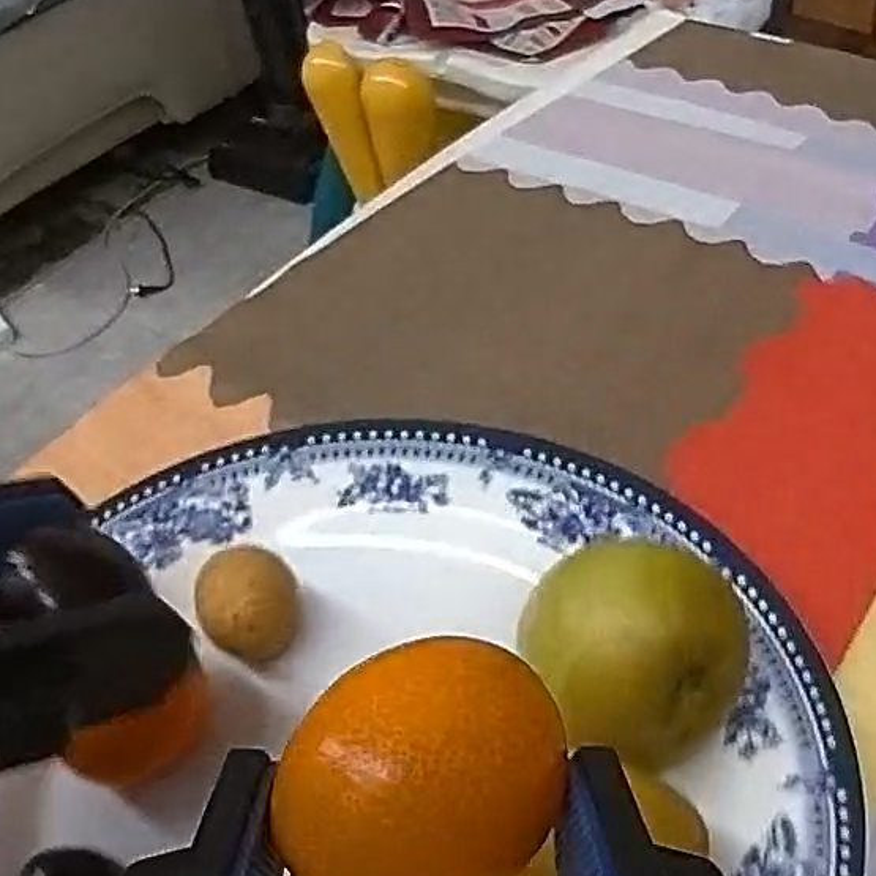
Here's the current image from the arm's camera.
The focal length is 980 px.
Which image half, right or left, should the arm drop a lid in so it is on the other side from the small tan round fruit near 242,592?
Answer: right
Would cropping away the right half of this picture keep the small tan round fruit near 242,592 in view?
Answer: yes
